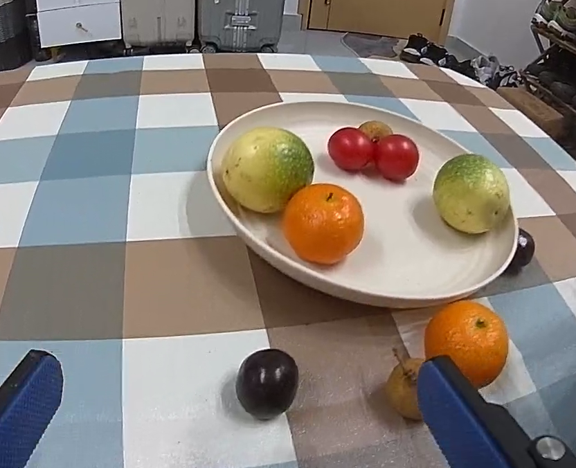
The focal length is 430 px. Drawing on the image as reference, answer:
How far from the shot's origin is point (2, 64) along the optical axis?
163.9cm

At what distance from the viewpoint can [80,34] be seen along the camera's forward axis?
5.339 ft

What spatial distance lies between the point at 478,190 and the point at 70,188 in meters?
0.294

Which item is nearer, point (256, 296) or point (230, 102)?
point (256, 296)

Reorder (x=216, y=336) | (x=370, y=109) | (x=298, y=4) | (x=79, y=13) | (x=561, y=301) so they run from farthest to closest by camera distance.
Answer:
(x=298, y=4), (x=79, y=13), (x=370, y=109), (x=561, y=301), (x=216, y=336)

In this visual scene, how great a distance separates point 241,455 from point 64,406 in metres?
0.088

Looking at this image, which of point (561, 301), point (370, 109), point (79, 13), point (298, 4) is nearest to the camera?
point (561, 301)

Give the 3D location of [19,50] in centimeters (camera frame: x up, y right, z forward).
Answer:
(92.1, -129.8, 165.5)

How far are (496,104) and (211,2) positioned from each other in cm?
151.3

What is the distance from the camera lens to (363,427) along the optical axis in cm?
18.9

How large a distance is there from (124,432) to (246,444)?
5.6 cm

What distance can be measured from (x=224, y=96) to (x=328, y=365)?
1.043ft

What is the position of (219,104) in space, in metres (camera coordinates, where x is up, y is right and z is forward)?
(0.132, -0.068, 0.416)

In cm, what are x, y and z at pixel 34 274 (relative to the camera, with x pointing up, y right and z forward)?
(-2.5, -15.3, 22.6)

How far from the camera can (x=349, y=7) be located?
231.0 cm

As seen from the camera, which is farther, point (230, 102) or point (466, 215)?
point (230, 102)

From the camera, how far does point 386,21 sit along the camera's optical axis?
94.25 inches

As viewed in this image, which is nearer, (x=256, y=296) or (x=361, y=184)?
(x=256, y=296)

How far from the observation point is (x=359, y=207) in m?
0.251

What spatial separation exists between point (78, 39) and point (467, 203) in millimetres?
1937

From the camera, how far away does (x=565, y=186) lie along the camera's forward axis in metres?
0.404

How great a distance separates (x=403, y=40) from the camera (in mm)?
2474

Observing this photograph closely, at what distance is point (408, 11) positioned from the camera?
236.1cm
